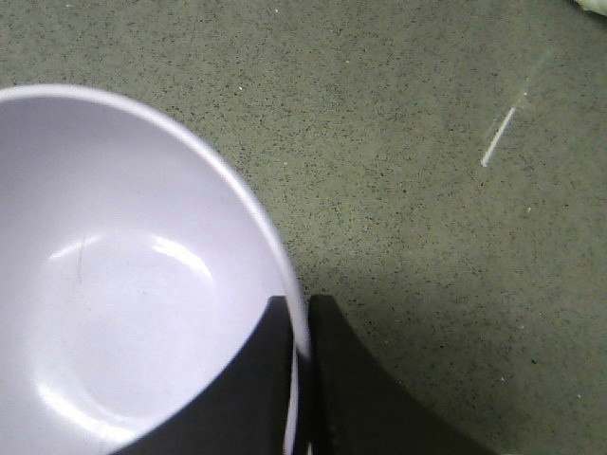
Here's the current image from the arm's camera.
Tell me the distance from the viewpoint to the spot at pixel <286, 136>.
=> About 47.3 centimetres.
The spot at pixel <395, 72> vs the bowl at <124, 285>, which is nearer the lens?
=> The bowl at <124, 285> is closer.
What's the distance between the spot at pixel <286, 136> and the bowl at <124, 285>?
=> Close to 33.1 centimetres.
Which is further into the scene, the spot at pixel <99, 364> or the spot at pixel <457, 241>?
=> Farther: the spot at pixel <457, 241>
Give me the range from the camera to the spot at pixel <200, 400>.
=> The spot at pixel <200, 400> sits about 7.2 centimetres away.
Length of the straight line joining the spot at pixel <457, 241> and the spot at pixel <200, 400>?
=> Approximately 38.6 centimetres.
Distance of the spot at pixel <329, 159> from camera < 28 centimetres? True or false?
=> false
